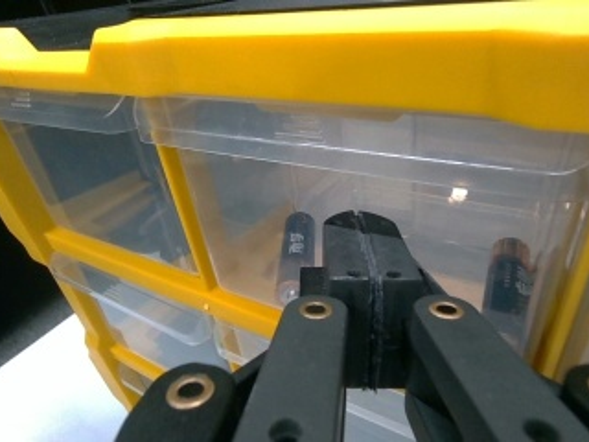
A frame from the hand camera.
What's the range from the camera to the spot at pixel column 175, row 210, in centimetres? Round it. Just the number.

16

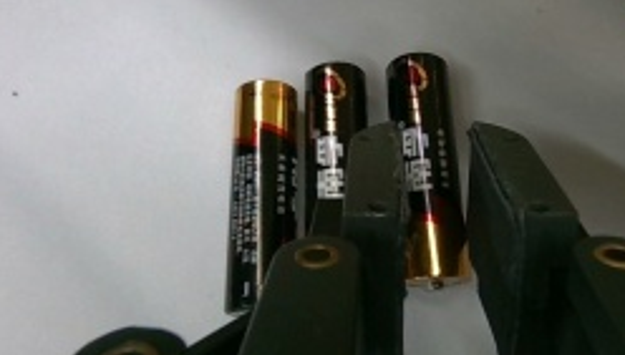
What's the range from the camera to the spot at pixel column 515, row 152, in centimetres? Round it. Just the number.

8

